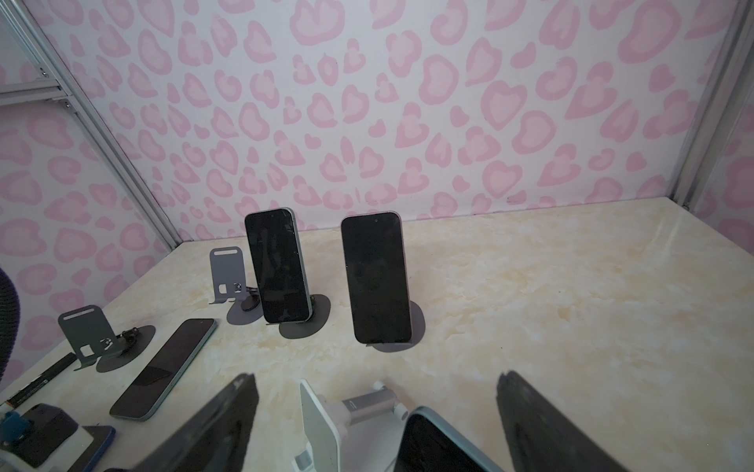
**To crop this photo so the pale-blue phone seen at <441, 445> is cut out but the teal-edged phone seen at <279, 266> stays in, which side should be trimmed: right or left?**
Right.

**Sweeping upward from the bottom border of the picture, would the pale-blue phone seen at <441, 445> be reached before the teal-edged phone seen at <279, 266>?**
Yes.

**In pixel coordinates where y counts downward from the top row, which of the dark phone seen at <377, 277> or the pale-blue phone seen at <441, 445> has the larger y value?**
The pale-blue phone.

